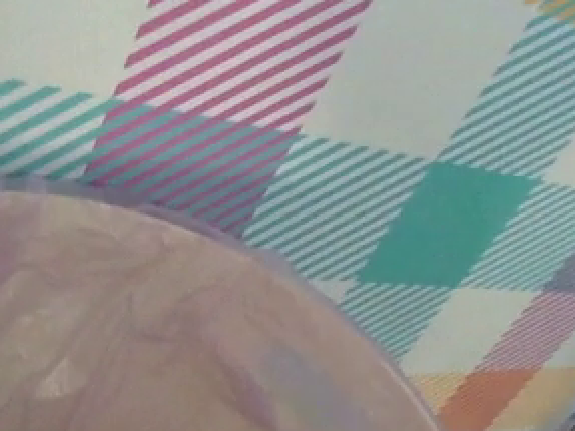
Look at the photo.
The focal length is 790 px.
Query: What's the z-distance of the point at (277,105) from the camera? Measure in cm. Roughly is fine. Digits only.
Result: 34
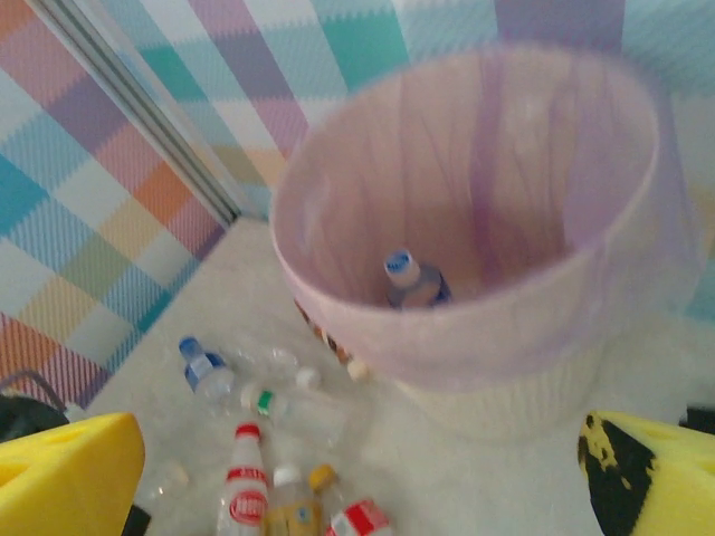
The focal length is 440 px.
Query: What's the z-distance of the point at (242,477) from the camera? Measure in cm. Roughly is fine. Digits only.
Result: 49
